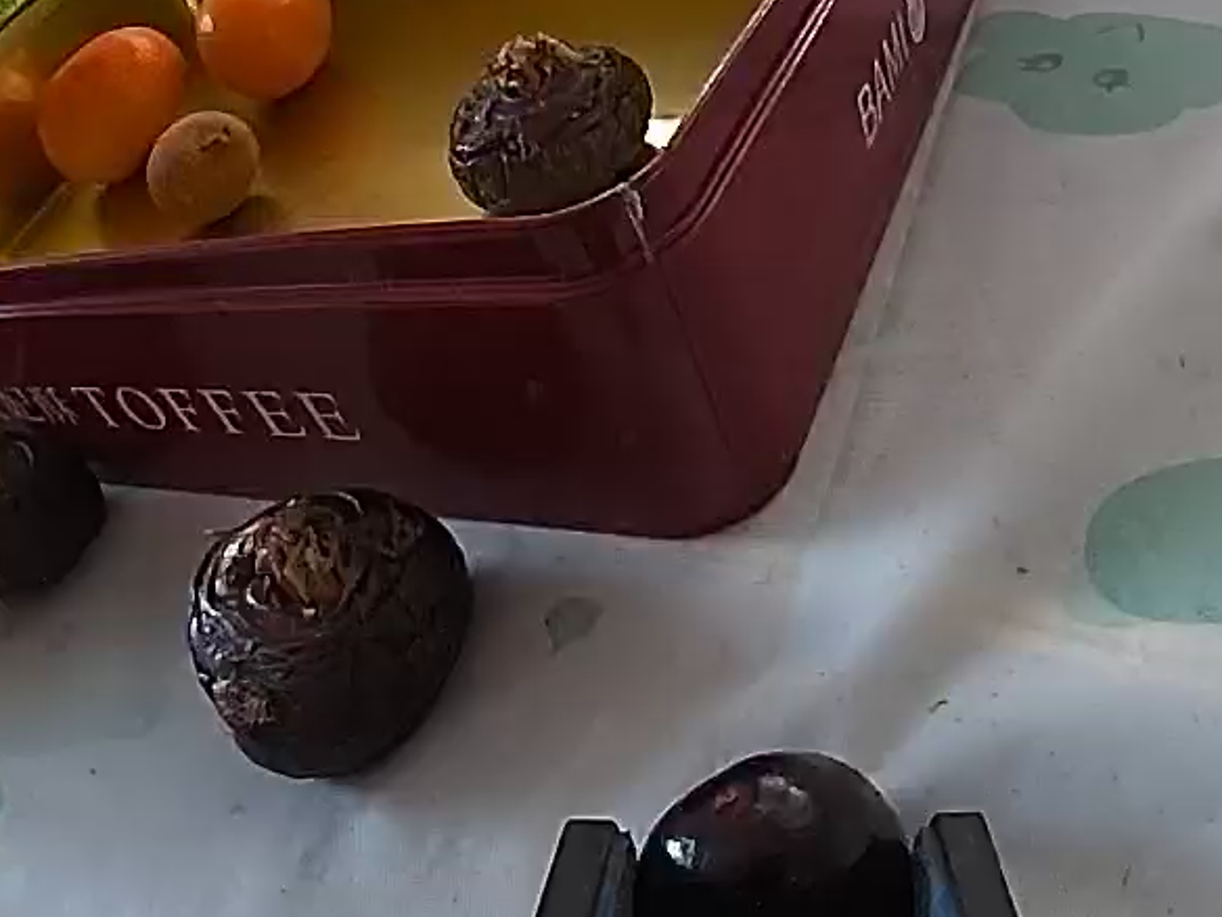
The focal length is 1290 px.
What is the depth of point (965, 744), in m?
0.137
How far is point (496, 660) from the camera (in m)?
0.161
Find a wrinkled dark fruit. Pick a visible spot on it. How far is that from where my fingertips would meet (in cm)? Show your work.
Where the fingertips would meet: at (787, 888), depth ≈ 12.9 cm
Wrinkled dark fruit: at (323, 608), depth ≈ 14.5 cm
Forward = object depth - fingertip depth = 14.5 - 12.9 = 1.6 cm
Right of the fingertips ≈ -5.4 cm
Down from the fingertips ≈ -2.8 cm
Distance = √(forward² + right² + down²) = √(1.6² + (-5.4)² + (-2.8)²) = 6.3 cm
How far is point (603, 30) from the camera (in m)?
0.272
